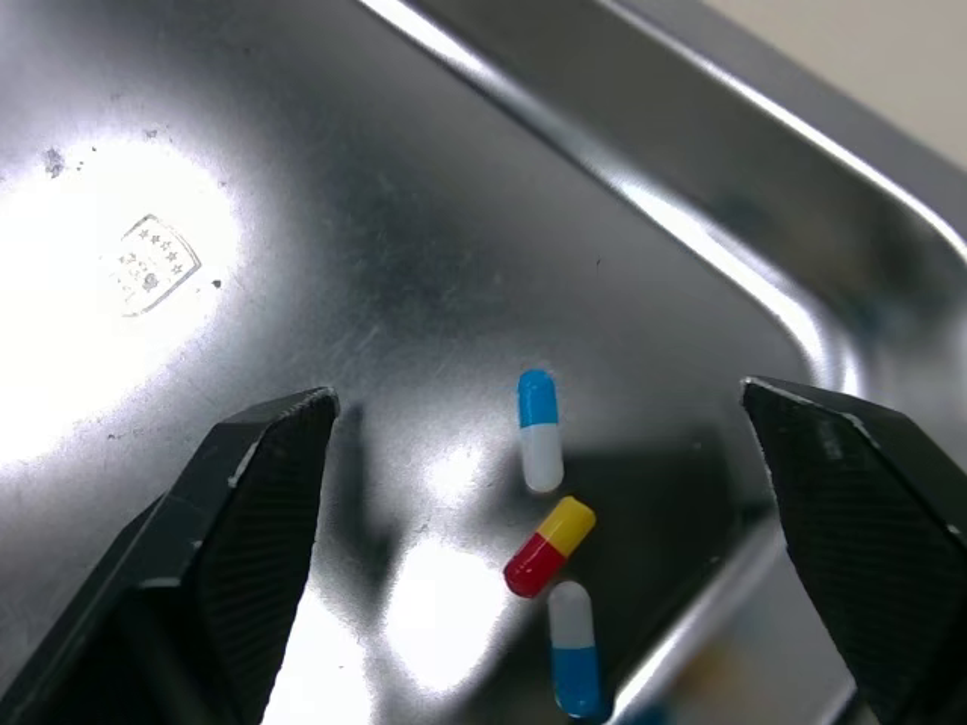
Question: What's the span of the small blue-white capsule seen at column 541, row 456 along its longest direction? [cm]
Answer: 2.3 centimeters.

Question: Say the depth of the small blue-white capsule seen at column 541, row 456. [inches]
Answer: 4.2 inches.

